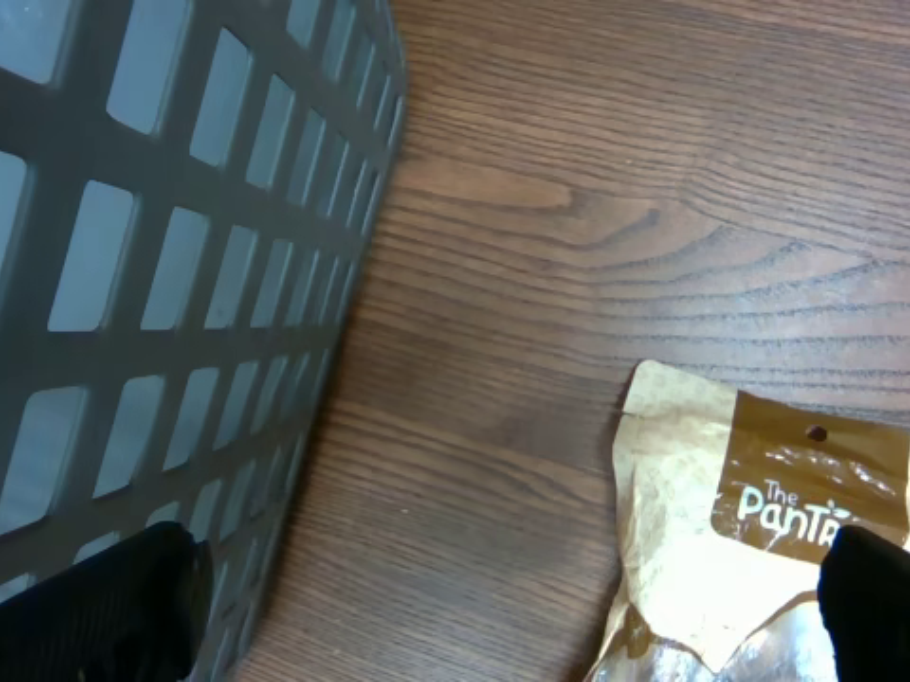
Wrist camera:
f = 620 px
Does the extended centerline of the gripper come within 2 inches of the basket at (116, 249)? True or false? false
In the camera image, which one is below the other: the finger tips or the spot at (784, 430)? In the camera image, the finger tips are below the spot at (784, 430).
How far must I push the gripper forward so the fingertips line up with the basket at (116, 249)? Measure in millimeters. For the fingertips to be even with the basket at (116, 249), the arm must advance 39 millimeters.
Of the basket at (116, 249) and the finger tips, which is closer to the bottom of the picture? The finger tips are closer to the bottom edge than the basket at (116, 249).
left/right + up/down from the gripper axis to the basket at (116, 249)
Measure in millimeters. In gripper coordinates, pointing the fingers straight at the basket at (116, 249) calls for a shift of 70 millimeters left and 38 millimeters up.
